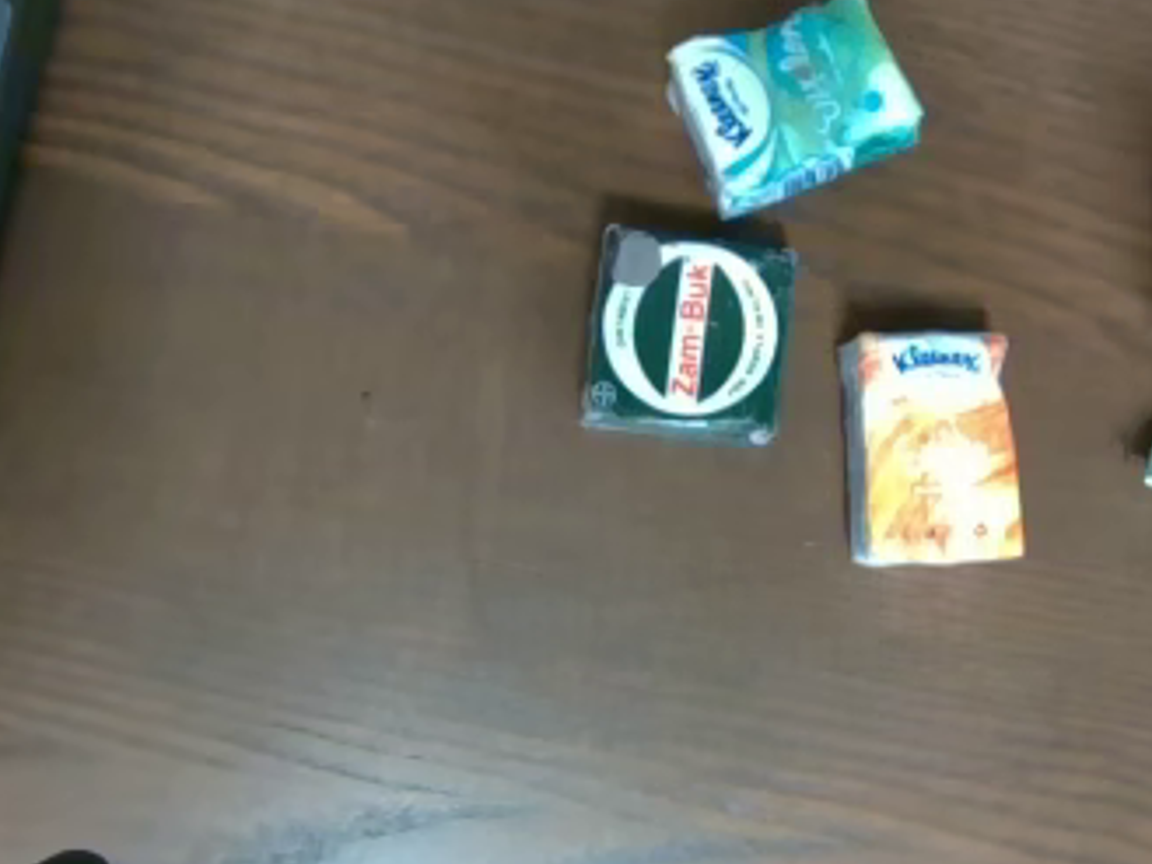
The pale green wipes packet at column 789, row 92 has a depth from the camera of 35.7 centimeters.
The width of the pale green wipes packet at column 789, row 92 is 6.9 centimeters.
